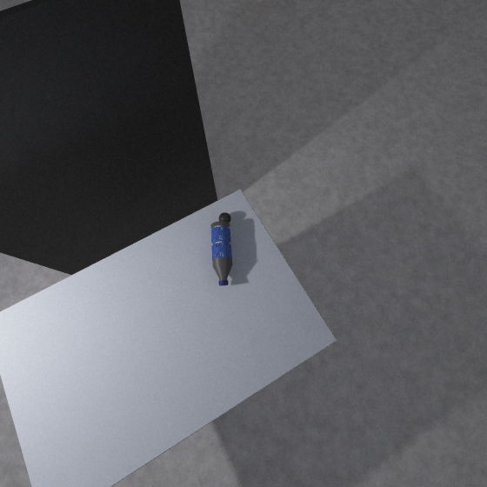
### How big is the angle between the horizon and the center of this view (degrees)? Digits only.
73

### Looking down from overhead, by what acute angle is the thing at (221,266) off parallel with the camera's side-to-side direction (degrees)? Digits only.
86

